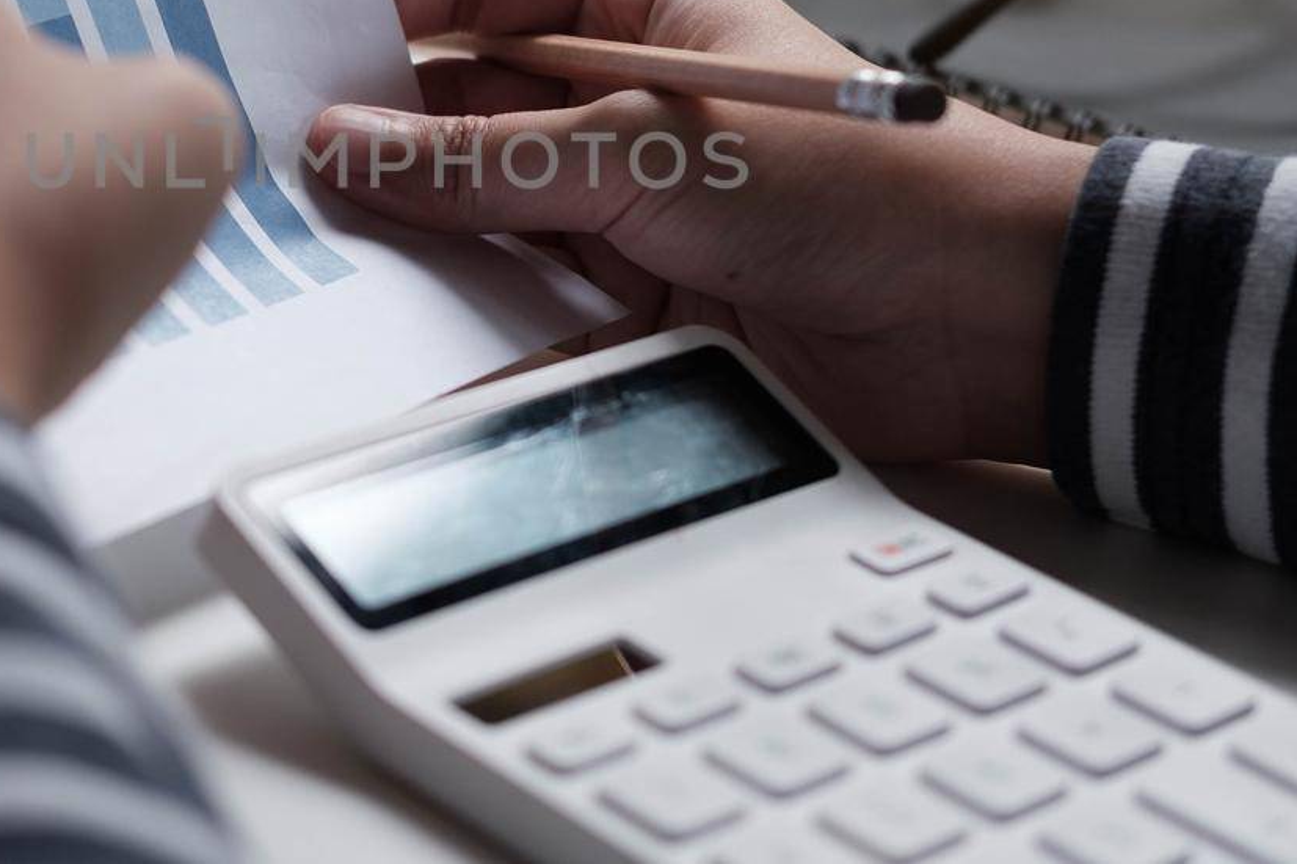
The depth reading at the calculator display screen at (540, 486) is 455 mm.
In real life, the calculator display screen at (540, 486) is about 82 mm long.
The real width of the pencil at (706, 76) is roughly 7 mm.
